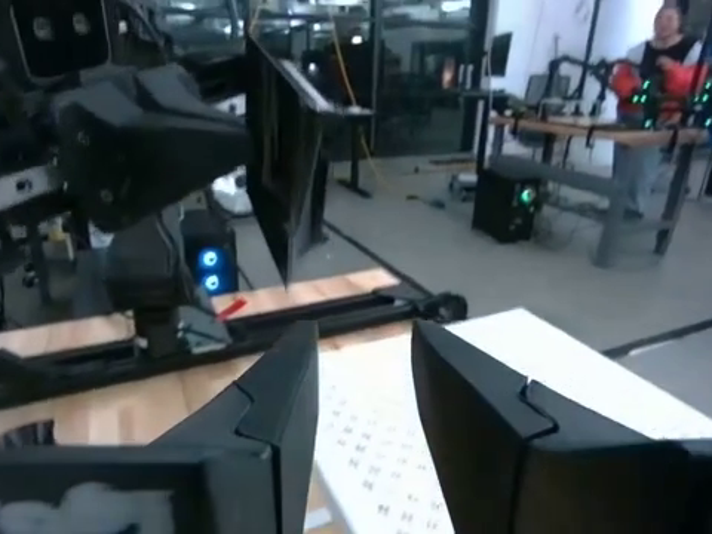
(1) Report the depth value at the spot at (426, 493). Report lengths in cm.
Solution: 23.9 centimetres
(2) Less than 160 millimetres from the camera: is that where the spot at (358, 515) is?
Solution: no
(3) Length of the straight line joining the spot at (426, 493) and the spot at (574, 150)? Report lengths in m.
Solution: 3.852 metres
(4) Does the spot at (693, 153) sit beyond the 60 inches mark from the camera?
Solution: yes
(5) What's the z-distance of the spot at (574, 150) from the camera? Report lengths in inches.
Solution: 142.6 inches
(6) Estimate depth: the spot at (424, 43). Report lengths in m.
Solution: 4.752 metres
